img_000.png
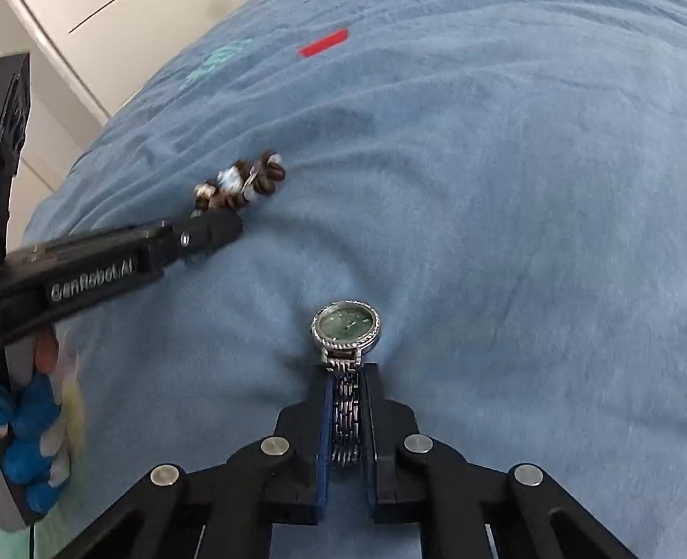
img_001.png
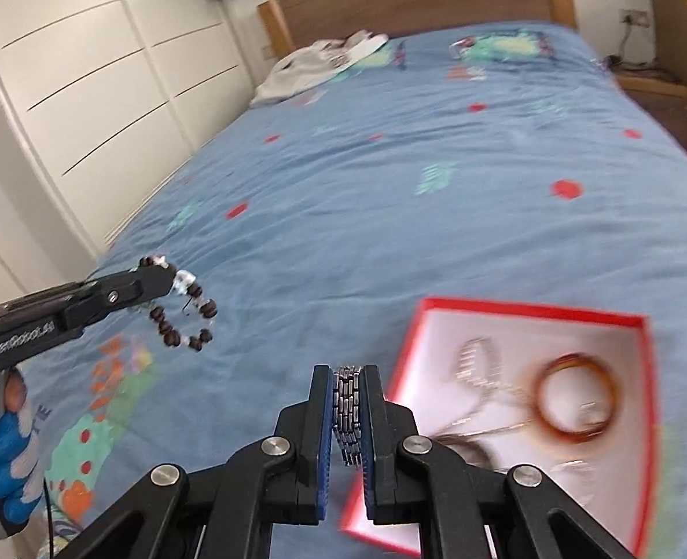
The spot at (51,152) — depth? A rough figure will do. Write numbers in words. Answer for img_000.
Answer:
Forty inches
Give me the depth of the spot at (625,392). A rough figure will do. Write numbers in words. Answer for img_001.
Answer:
Eight inches
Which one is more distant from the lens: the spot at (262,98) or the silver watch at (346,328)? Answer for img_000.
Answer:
The spot at (262,98)
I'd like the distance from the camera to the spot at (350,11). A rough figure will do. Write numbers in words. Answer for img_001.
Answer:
Fifty-five inches
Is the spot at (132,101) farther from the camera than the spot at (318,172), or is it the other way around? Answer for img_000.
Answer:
The spot at (132,101)
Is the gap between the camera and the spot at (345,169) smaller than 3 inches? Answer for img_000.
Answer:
No
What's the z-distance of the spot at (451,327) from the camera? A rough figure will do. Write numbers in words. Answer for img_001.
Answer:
Twelve inches
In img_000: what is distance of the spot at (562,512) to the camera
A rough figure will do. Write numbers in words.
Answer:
Two inches
